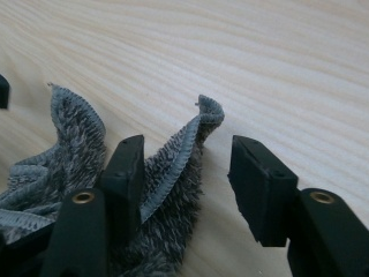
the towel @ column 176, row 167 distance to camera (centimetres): 8.7
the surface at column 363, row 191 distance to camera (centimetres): 13.4
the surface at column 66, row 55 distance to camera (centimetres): 19.7
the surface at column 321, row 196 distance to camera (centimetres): 7.1
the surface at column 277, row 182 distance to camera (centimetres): 7.2
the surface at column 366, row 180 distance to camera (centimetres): 13.5
